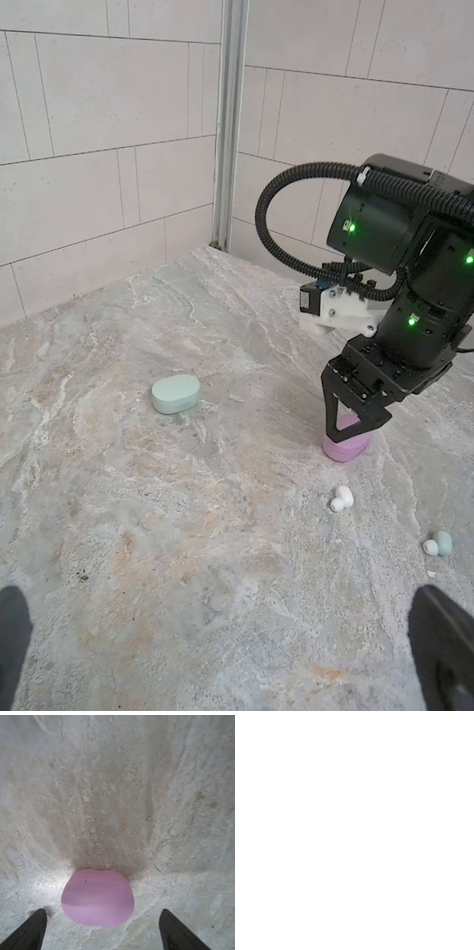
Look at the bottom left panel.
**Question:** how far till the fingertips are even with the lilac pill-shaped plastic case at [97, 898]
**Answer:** 0.010 metres

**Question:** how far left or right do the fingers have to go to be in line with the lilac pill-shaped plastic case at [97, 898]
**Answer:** 0.003 metres left

